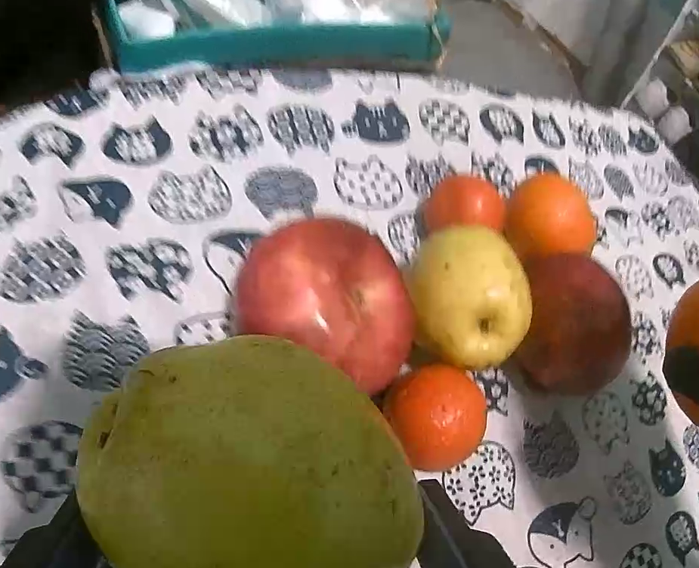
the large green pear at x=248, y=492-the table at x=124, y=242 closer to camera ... large green pear
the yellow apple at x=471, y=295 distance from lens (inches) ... 7
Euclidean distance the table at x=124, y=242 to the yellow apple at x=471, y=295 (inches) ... 6
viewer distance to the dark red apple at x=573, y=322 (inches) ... 8
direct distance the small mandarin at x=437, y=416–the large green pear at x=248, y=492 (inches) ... 5
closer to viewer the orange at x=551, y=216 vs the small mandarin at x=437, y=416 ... small mandarin
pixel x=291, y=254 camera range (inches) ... 6
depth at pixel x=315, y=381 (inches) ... 3
